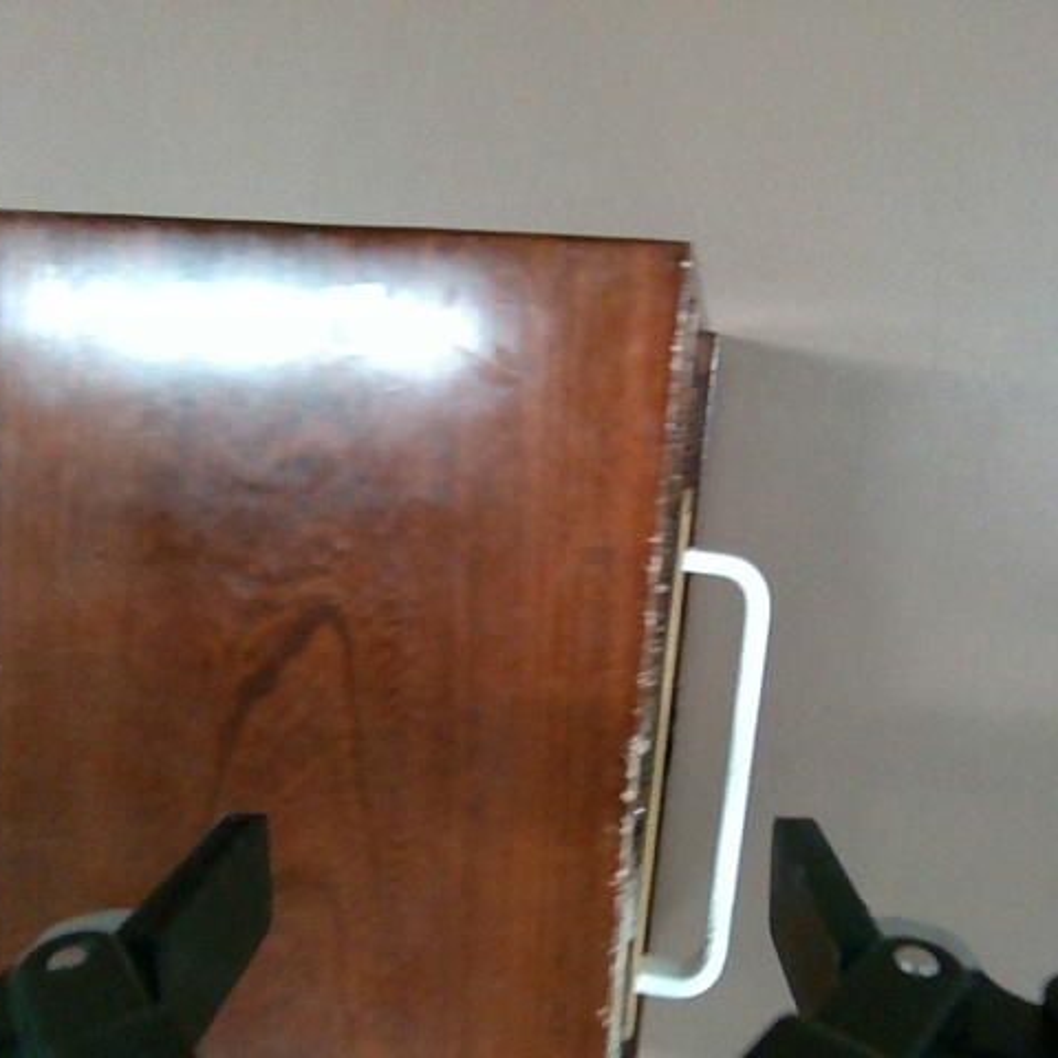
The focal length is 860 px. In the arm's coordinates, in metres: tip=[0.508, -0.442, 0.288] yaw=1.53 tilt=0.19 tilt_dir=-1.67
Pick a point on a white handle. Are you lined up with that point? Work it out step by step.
White handle: pixel (686, 981)
Going straight down, the gripper lands at: (594, 726)
Gap right in the picture ≈ 0.023 m
Gap up in the picture ≈ -0.112 m
Picture right, in the arm's axes = (cos(yaw), sin(yaw)) = (cos(1.53), sin(1.53)) = (0.041, 0.999)
Picture up, in the arm's axes = (-sin(yaw), cos(yaw)) = (-0.999, 0.041)
Move = gap right * picture right + gap up * picture up = 0.023 * (0.041, 0.999) + (-0.112) * (-0.999, 0.041) = (0.113, 0.018) m
Target = tip + move = (0.508, -0.442) + (0.113, 0.018) = (0.621, -0.424) m
Length of the move = sqrt(0.113^2 + 0.018^2) = 0.114 m
Lined up (within 0.02 m)? 0.114 >= 0.02, so no
